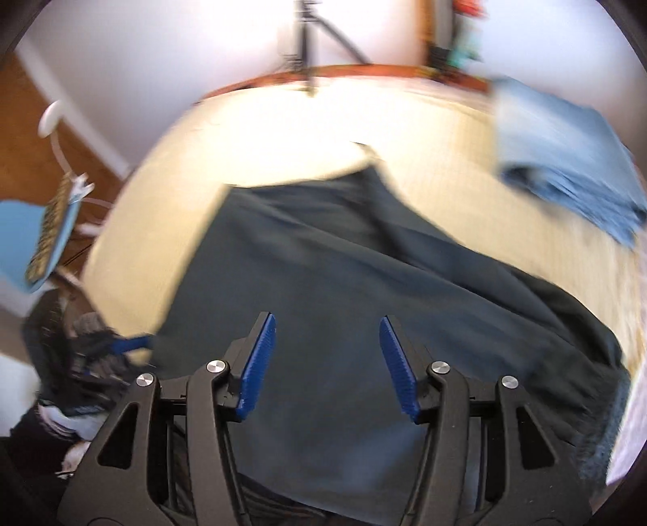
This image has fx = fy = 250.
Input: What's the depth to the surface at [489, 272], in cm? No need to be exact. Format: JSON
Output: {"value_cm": 16}
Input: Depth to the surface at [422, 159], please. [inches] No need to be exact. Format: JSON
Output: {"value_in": 10}
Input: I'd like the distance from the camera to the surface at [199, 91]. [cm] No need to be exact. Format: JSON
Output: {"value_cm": 59}
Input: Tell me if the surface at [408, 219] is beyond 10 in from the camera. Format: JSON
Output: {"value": false}
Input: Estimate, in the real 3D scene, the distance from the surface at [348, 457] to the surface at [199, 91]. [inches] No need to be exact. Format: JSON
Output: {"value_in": 36}
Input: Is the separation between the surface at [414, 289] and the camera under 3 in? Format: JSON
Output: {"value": false}
